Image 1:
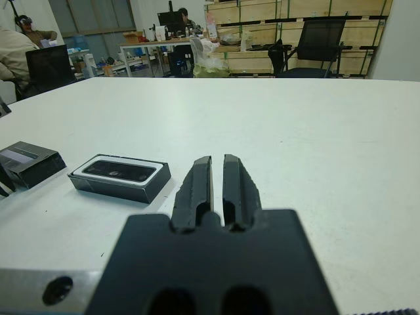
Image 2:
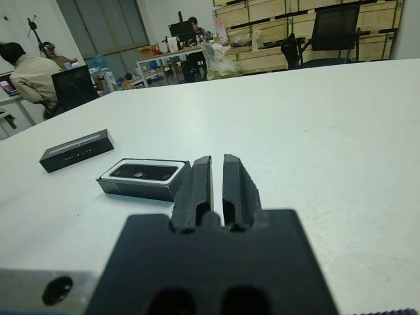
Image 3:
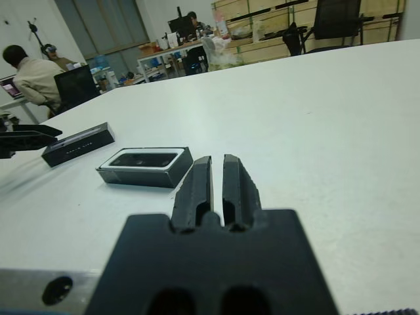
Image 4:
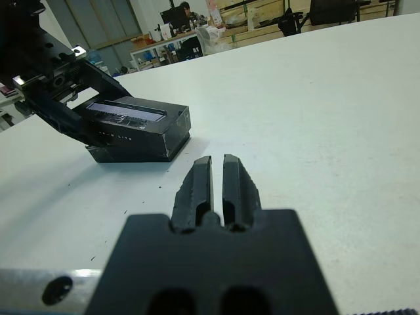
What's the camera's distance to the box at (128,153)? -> 7.9 in
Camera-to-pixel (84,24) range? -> 137.7 in
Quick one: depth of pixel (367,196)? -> 4.3 in
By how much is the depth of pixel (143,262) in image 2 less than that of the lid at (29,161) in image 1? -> 7.8 in
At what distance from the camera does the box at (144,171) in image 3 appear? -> 8.0 in
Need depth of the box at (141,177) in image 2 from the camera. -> 8.7 in
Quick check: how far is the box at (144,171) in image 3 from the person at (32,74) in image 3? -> 95.9 in
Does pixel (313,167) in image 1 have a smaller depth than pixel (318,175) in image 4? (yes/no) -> no
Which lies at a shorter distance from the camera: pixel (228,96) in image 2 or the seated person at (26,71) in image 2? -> pixel (228,96) in image 2
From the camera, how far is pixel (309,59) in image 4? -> 13.2 in
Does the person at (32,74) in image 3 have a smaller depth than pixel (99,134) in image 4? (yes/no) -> no
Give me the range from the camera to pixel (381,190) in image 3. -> 5.6 in
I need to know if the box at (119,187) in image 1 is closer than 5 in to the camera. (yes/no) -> no
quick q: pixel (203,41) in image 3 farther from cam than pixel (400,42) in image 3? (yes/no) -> yes
